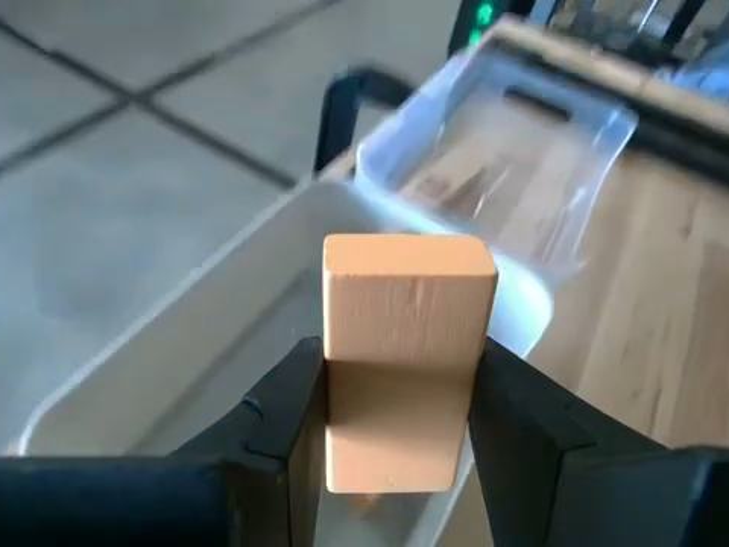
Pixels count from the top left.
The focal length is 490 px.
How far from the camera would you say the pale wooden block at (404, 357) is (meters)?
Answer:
0.091 meters, roughly.
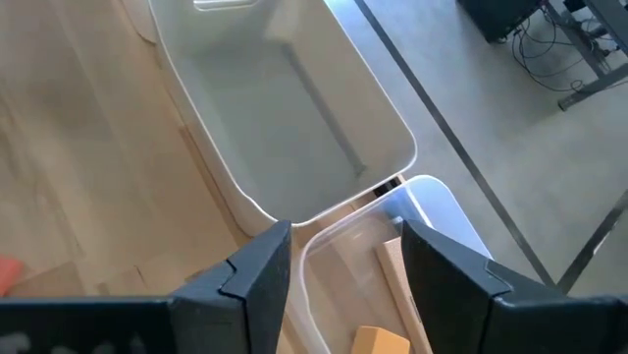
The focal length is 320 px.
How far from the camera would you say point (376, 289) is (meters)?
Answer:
0.279 meters, roughly.
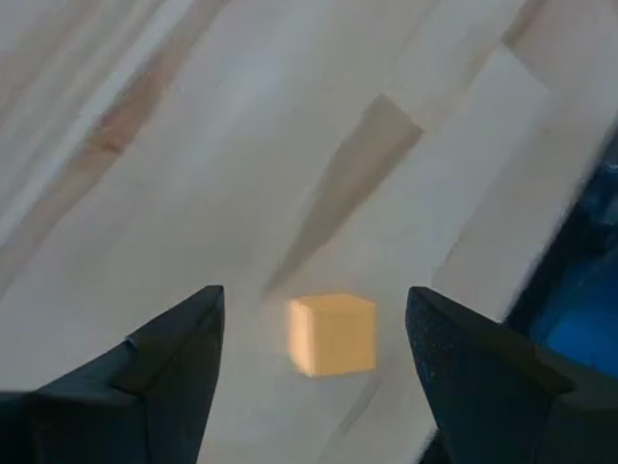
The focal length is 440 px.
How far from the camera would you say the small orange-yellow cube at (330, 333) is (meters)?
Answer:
0.184 meters, roughly.
